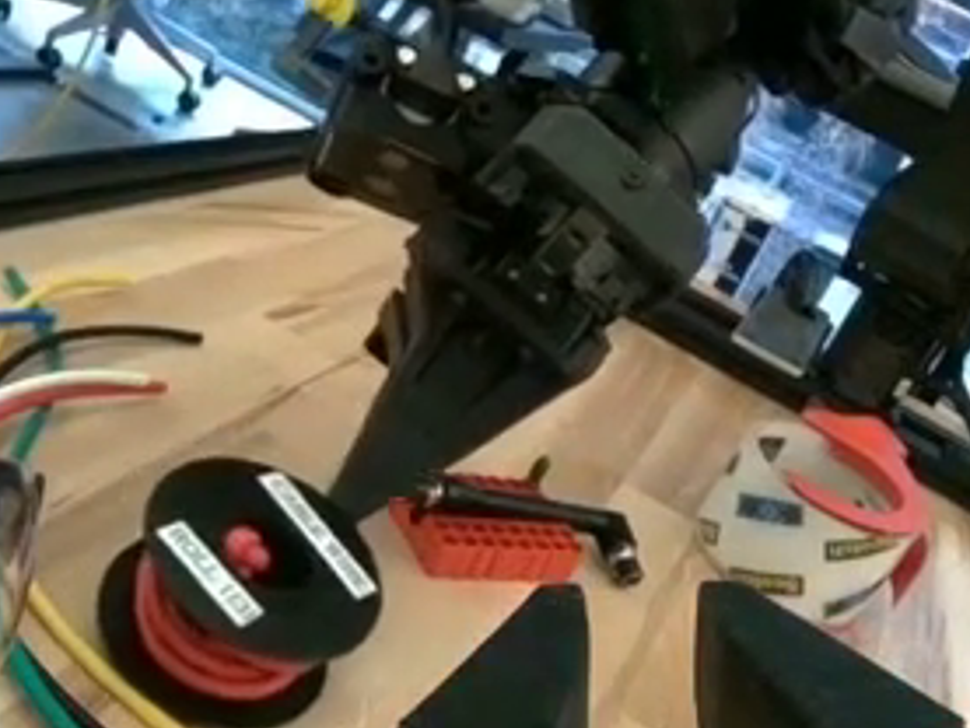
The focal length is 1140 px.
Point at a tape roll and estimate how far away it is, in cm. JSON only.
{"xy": [817, 509], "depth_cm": 45.4}
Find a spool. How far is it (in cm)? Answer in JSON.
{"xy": [239, 600], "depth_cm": 28.2}
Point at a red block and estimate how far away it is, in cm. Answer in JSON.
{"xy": [467, 547], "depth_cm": 39.3}
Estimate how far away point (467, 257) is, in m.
0.323
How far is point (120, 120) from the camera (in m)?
3.042
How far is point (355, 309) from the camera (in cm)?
55.8
